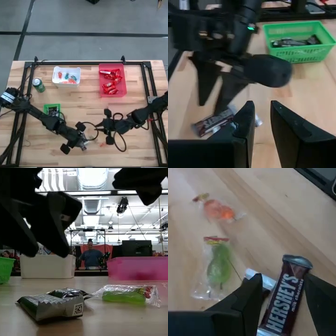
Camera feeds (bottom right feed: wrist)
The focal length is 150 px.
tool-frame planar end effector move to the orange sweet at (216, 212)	8 cm left / 4 cm up
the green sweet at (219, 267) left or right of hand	left
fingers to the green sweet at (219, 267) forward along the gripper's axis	5 cm
